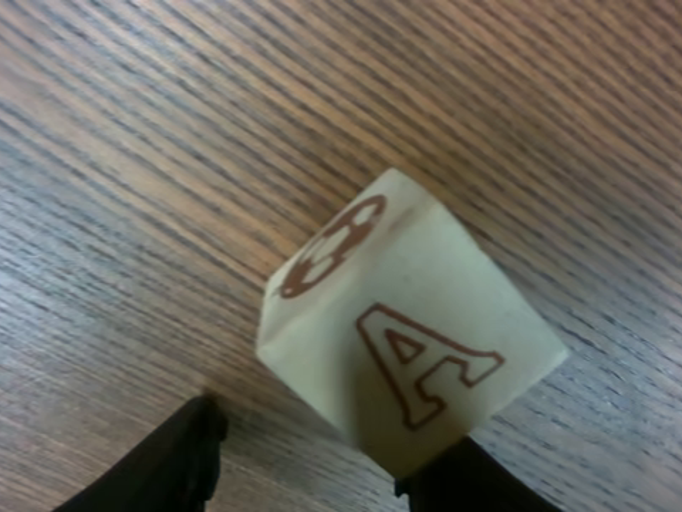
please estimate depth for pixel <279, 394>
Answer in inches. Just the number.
3.8
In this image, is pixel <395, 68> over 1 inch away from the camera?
Yes.
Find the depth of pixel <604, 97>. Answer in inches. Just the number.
3.2
